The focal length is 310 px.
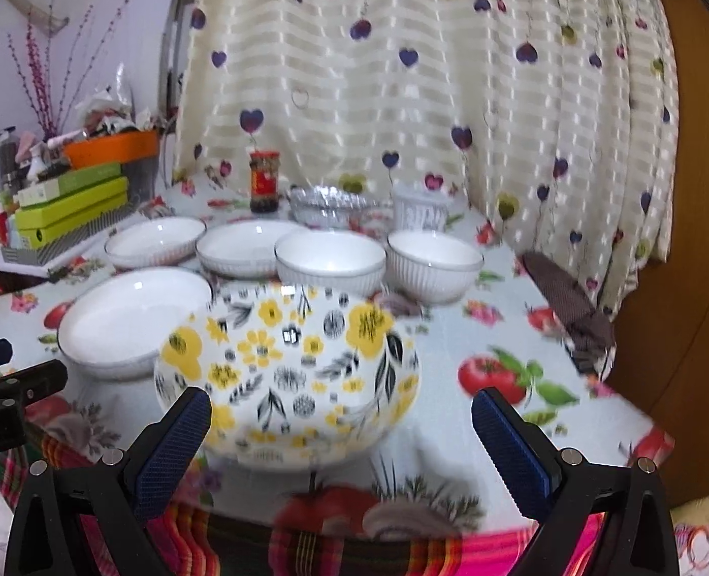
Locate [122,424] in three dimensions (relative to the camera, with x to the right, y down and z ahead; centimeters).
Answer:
(-17.0, 10.0, 16.7)

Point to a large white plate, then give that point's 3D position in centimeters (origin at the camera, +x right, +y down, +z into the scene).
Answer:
(130,328), at (-22.8, 3.9, 25.7)

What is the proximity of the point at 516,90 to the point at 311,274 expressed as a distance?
72.3 centimetres

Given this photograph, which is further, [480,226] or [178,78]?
[178,78]

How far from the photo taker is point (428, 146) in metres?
0.710

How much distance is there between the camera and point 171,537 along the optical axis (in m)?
0.110

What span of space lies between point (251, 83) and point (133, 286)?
59.7 centimetres

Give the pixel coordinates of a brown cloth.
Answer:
[572,300]

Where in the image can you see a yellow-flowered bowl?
(290, 376)

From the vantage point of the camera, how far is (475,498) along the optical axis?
0.153m

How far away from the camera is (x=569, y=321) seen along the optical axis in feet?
1.986

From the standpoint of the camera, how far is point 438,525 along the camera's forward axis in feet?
0.442

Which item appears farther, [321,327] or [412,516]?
[321,327]

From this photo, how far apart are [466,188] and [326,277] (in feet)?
2.053

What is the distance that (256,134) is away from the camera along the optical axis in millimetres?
688

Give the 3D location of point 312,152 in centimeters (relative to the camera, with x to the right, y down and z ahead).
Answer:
(-10.2, -33.7, 72.0)

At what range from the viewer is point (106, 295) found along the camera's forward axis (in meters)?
0.275

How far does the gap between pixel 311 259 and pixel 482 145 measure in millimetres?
548

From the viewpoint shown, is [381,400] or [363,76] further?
[363,76]

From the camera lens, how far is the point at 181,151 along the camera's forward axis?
0.631 metres
